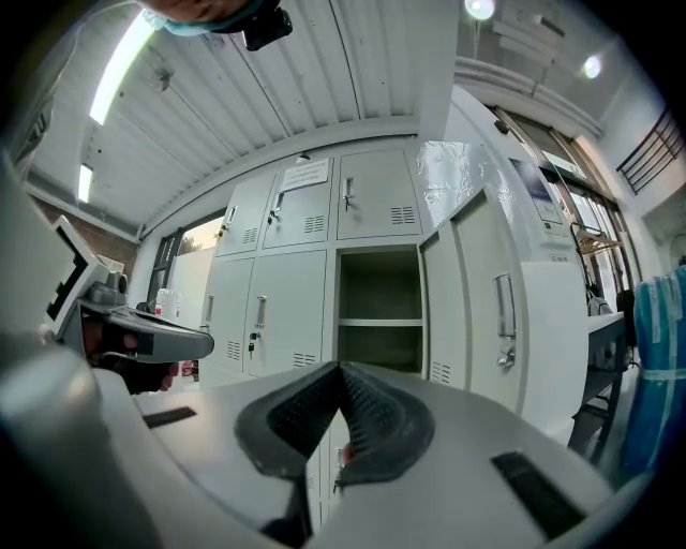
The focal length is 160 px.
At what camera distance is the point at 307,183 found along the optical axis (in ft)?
1.918

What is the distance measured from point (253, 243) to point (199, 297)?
1.800 m

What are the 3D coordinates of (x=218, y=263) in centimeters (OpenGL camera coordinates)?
(-54.1, 6.1, -60.0)

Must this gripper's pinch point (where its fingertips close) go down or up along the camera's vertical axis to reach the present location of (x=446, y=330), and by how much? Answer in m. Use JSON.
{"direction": "down", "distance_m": 0.060}

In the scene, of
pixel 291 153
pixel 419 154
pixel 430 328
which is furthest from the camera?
pixel 291 153

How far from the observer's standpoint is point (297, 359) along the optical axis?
0.422 m

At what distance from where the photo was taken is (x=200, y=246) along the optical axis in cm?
184.0

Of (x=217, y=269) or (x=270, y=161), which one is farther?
(x=270, y=161)

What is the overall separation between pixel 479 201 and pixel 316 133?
1637 mm

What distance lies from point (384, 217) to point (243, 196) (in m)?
0.682

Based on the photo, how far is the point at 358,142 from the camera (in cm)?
120.4

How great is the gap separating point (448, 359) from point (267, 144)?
7.022ft

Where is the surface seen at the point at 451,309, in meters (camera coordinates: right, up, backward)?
(0.216, -0.064, -0.284)

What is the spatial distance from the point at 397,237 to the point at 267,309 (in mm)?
453

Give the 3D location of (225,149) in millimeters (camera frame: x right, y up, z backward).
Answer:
(-1310, 1428, -1288)

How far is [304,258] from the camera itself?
0.498m

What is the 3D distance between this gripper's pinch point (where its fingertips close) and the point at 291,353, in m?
0.392

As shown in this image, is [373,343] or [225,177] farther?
[225,177]

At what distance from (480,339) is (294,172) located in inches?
32.79

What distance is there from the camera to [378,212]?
0.481 metres

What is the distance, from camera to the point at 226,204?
1739 mm

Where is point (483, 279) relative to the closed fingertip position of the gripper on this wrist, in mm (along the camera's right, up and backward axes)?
(238, 50, -110)

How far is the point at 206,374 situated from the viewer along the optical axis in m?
0.481

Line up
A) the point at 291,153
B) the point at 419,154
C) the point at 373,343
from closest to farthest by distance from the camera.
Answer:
the point at 419,154 < the point at 373,343 < the point at 291,153

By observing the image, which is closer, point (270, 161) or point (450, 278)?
point (450, 278)

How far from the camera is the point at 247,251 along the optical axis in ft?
1.869

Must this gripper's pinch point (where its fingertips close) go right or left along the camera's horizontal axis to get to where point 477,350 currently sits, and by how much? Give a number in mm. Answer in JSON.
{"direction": "right", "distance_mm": 232}
